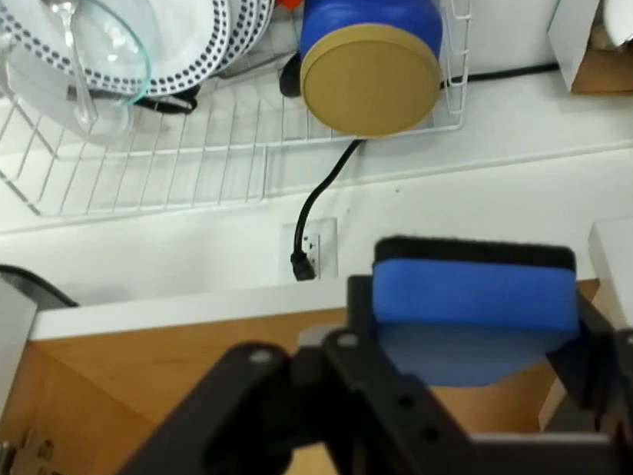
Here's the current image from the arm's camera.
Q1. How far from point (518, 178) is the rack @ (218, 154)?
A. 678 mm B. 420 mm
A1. B

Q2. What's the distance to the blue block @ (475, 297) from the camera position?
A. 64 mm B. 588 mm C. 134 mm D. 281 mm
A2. C

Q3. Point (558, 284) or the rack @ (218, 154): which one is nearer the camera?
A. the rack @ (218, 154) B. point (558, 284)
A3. B

